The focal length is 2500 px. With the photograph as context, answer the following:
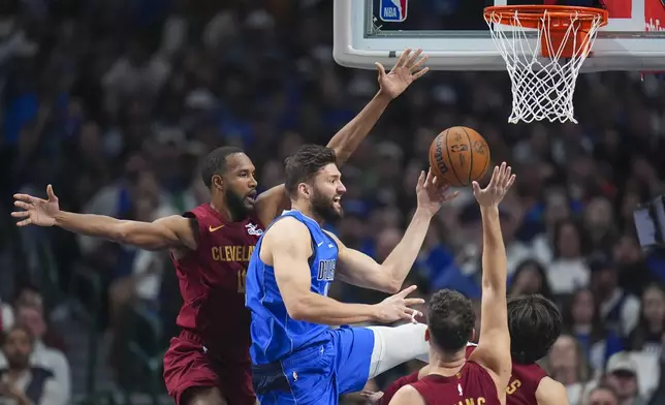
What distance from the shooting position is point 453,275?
785 inches

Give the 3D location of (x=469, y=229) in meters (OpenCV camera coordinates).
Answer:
(1.17, 0.23, 21.48)

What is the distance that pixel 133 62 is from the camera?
85.0 ft

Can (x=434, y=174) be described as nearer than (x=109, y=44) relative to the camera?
Yes

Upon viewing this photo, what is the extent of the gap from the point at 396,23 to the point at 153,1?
12.7m

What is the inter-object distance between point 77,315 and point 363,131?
814cm

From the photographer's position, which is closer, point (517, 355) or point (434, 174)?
point (517, 355)

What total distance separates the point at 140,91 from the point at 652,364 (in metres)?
8.37

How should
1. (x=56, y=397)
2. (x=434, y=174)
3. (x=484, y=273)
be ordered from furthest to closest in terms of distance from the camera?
(x=56, y=397) → (x=434, y=174) → (x=484, y=273)

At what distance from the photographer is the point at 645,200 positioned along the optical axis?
22.4 m

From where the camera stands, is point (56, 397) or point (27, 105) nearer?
point (56, 397)

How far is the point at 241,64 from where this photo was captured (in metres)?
25.9

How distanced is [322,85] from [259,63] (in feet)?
2.76

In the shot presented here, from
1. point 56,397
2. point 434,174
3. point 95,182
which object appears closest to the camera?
point 434,174

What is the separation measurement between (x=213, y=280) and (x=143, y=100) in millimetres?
12022

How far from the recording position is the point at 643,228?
14281 mm

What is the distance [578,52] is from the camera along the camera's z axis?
1397 centimetres

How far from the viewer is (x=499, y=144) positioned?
76.9 ft

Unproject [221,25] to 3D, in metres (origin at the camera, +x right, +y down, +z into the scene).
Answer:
(-1.17, -1.87, 26.48)

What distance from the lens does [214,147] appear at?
23.9m

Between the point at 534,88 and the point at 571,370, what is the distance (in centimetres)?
361

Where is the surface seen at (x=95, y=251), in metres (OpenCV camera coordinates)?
(-2.08, 0.43, 21.92)

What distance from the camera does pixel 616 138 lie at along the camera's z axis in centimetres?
2383
